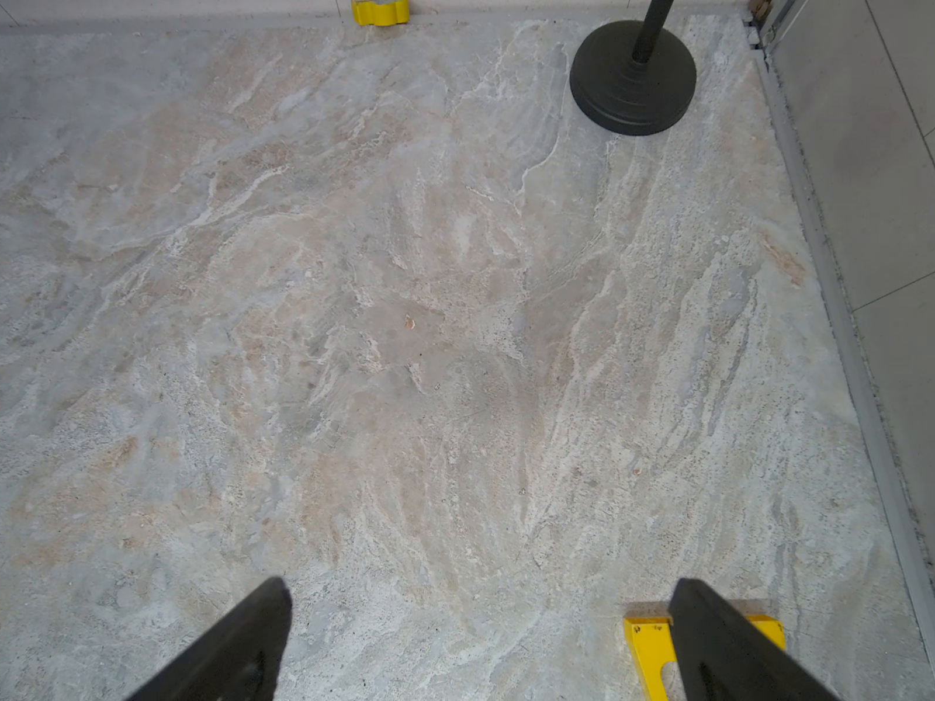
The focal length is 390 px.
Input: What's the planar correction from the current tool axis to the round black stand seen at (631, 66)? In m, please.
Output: Shift 0.137 m to the right and 0.159 m up.
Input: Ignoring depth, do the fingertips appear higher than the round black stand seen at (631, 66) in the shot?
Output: No.
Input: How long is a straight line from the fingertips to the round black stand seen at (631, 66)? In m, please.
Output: It's 0.439 m.
